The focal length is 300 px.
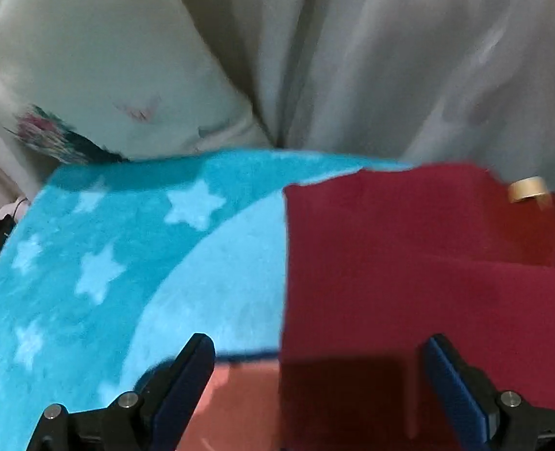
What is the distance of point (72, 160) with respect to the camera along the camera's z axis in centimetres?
30.2

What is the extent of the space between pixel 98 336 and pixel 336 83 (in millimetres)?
292

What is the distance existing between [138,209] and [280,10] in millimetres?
214

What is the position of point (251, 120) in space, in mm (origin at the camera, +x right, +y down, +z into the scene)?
(-30, -110, 298)

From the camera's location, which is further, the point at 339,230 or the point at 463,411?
the point at 339,230

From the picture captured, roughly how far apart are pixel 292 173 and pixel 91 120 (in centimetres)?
19.2

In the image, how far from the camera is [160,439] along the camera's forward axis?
0.200ft

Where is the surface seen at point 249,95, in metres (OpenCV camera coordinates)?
(-0.033, -0.137, 0.294)

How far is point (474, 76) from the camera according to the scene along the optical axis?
0.190m

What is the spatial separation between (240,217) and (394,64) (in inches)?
7.24

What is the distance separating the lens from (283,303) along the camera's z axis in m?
0.184

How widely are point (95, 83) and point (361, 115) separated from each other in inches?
9.49

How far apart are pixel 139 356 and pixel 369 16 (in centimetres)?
30.1

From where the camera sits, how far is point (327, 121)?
290 mm

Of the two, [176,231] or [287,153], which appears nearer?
[176,231]

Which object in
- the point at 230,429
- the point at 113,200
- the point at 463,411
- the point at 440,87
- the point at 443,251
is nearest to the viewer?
the point at 463,411

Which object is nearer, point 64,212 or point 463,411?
point 463,411

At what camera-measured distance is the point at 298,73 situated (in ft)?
0.853

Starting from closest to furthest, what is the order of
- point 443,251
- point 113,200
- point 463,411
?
point 463,411
point 443,251
point 113,200

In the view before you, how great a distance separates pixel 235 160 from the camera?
0.279m

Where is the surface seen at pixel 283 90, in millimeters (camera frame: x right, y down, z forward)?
(2, -135, 279)

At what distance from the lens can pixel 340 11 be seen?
193 mm

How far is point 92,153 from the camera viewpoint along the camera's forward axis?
27.1 cm
